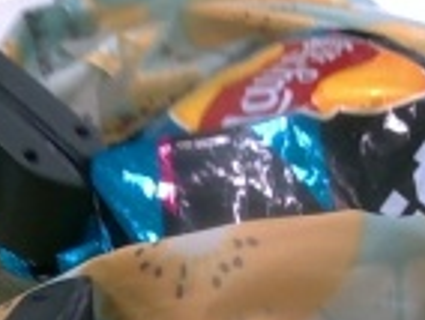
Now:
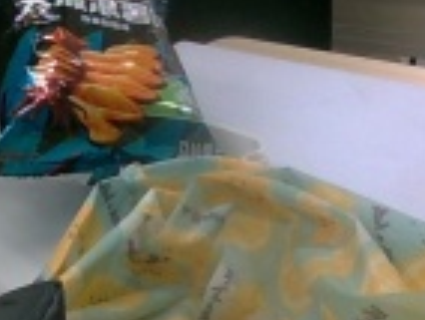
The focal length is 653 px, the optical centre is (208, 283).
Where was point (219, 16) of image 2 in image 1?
out of view
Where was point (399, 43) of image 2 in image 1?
out of view
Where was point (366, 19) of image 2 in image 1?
out of view
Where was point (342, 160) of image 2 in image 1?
out of view
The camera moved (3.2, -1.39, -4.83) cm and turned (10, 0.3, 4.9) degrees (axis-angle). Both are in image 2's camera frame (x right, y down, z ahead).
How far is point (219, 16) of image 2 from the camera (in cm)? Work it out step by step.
Same point in image 1: out of view, so can't triangulate
Depth ≈ 129.9 cm
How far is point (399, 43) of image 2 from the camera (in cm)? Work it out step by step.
Same point in image 1: out of view, so can't triangulate
Depth ≈ 150.6 cm
